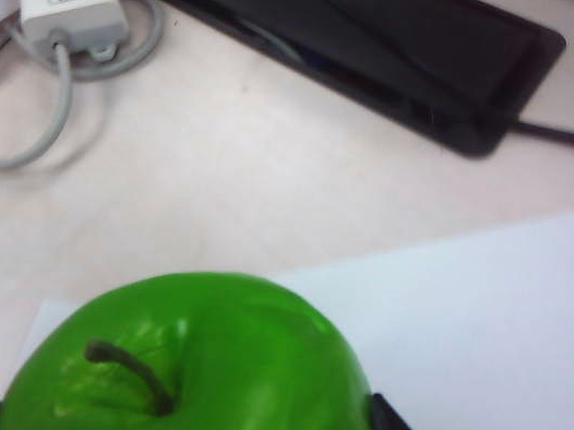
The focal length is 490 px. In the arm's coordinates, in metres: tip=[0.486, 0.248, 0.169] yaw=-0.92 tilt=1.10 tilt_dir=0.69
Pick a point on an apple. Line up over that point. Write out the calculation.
Apple: pixel (179, 382)
Where the gripper would land: (184, 402)
Gap right in the picture: about -0.001 m
Gap up in the picture: about 0.002 m
Picture right, in the arm's axes = (cos(yaw), sin(yaw)) = (cos(-0.92), sin(-0.92)) = (0.606, -0.796)
Picture up, in the arm's axes = (-sin(yaw), cos(yaw)) = (0.796, 0.606)
Move = gap right * picture right + gap up * picture up = -0.001 * (0.606, -0.796) + 0.002 * (0.796, 0.606) = (0.001, 0.002) m
Target = tip + move = (0.486, 0.248) + (0.001, 0.002) = (0.487, 0.250) m
Length of the move = sqrt(0.001^2 + 0.002^2) = 0.002 m
Already lined up (within 0.02 m)? 0.002 < 0.02, so yes
